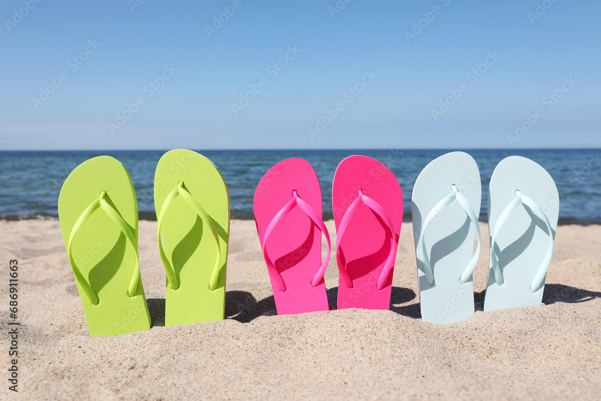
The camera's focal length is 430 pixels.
Input: For this image, determine the depth of the flip flop strap at 123,229. I need it in m.
Output: About 0.527 metres.
Input: i need the depth for the pink flip flop at 292,236
I need it in m.
Output: 0.595 metres, roughly.
Input: what depth is the flip flop at 103,246 at
I need it in m.
Output: Close to 0.553 metres.
Input: Compute the depth of the white strap at 497,229 in camera coordinates. I need it in m.
Output: Roughly 0.565 metres.
Input: What's the z-distance of the pink strap at 277,220 from the camera, in m?
Output: That's 0.548 metres.
Input: From the camera, how far is the white flip flop at 446,235, in m?
Output: About 0.587 metres.
